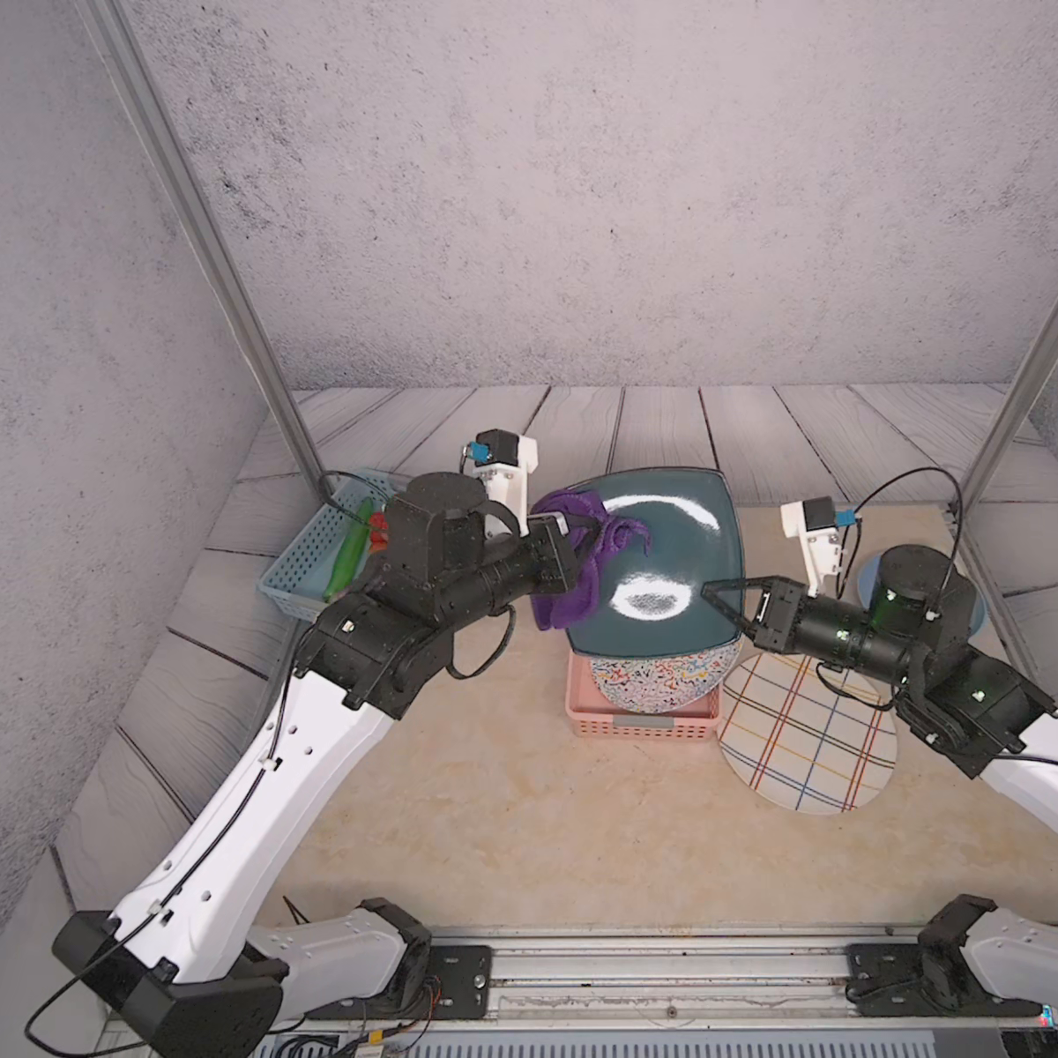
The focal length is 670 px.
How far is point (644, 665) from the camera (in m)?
0.978
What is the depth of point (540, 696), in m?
0.983
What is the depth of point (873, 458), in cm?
119.8
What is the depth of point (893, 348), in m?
1.033
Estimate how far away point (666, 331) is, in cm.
101.1
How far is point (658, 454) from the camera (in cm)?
118.5
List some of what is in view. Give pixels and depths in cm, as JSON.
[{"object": "pink perforated plastic basket", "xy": [589, 710], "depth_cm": 97.0}]
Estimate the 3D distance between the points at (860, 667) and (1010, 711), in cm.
11.4
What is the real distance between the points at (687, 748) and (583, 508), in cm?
44.3
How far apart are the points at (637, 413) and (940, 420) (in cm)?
51.6
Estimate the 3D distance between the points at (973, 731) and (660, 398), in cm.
75.4
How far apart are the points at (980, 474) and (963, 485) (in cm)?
4.3
